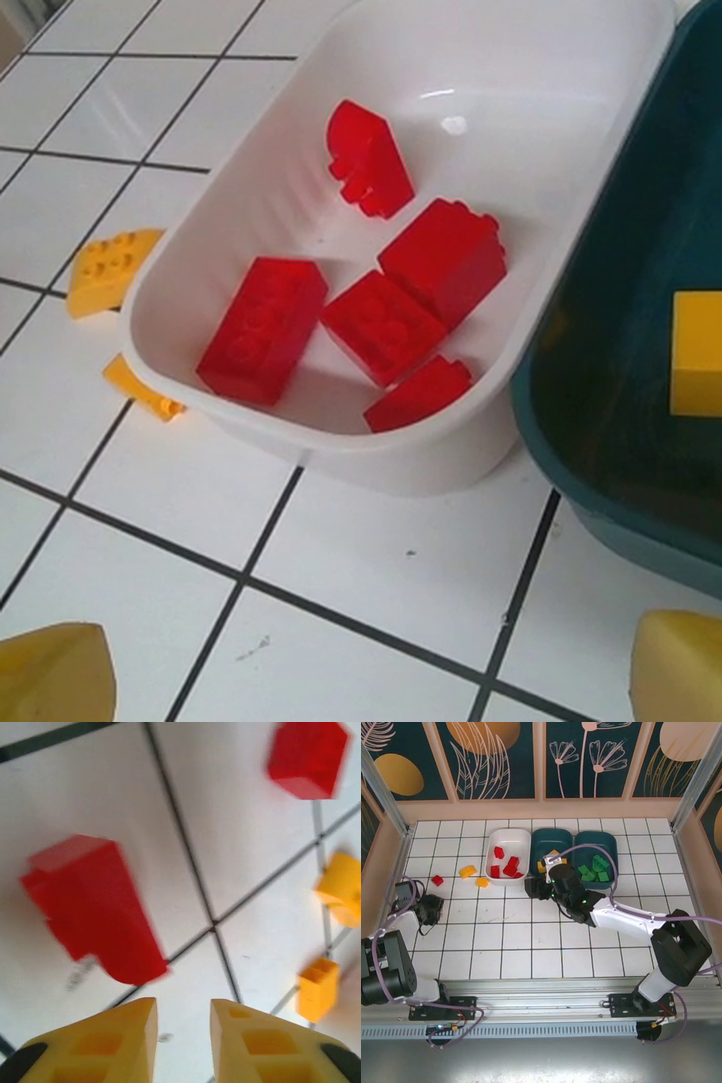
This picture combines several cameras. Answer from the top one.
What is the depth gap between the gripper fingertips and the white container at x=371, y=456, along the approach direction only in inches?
5.1
